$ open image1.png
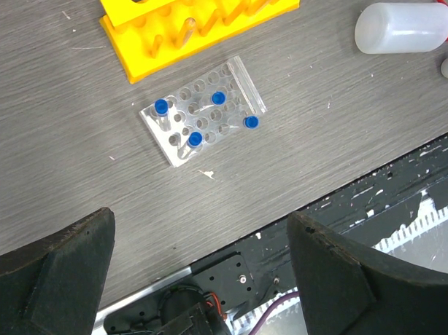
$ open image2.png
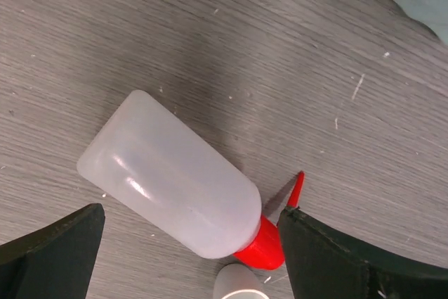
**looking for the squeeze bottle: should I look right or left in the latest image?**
Left

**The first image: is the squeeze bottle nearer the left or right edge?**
Right

